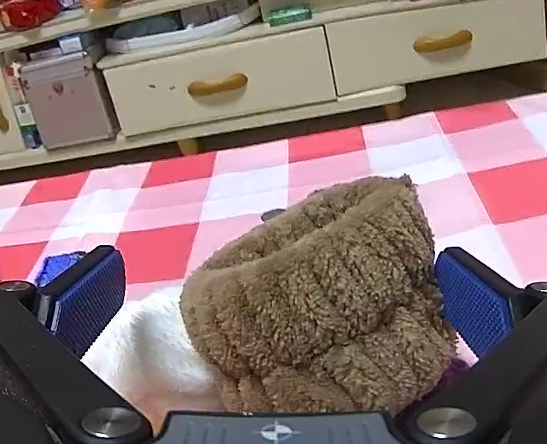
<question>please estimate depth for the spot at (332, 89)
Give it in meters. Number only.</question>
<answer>1.31</answer>
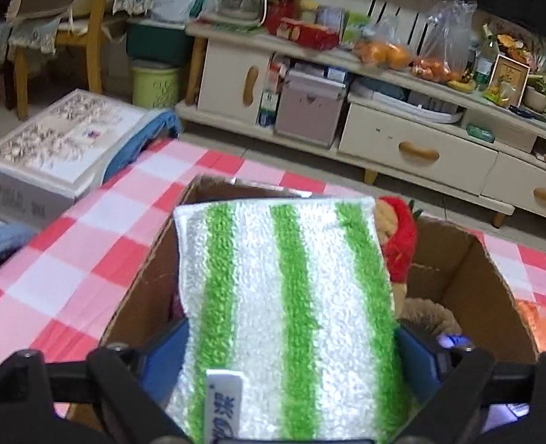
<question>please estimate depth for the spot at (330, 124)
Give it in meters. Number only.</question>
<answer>1.32</answer>
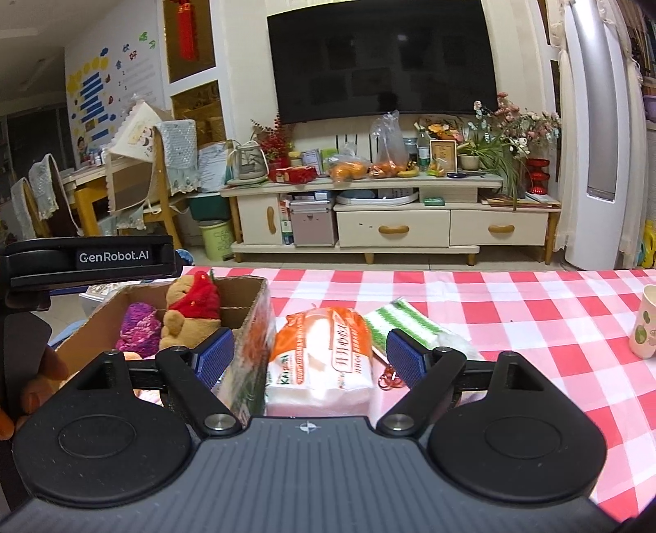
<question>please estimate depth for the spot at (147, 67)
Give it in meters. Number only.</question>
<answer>1.63</answer>
